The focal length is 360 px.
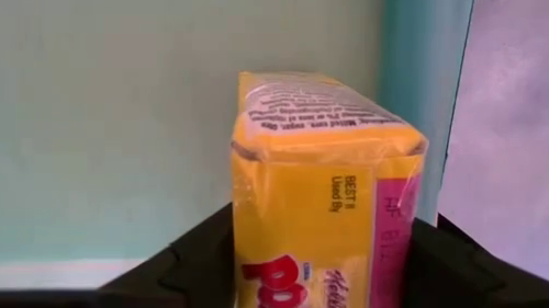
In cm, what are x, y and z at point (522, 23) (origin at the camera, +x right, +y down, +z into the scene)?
(72.4, -38.2, 103.0)

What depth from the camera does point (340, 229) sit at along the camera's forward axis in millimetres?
73

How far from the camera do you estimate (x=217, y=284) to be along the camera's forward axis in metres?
0.076

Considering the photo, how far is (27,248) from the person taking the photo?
0.202 m

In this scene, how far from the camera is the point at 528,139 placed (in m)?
1.145

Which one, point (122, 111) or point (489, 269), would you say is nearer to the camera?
point (489, 269)

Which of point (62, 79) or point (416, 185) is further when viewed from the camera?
point (62, 79)

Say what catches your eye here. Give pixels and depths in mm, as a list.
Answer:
- yellow box [312, 215]: 72 mm

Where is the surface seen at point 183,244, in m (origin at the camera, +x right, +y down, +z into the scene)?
(-0.019, 0.019, 0.075)

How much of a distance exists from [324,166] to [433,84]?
9.1 cm

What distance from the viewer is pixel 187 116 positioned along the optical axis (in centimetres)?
18.9

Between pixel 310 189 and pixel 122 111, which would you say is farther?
pixel 122 111

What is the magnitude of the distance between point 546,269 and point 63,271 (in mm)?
1639

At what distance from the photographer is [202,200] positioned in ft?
0.667

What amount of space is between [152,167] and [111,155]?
22 mm

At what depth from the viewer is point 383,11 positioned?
181mm

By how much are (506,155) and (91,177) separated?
1290mm

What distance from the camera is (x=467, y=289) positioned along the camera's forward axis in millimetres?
61
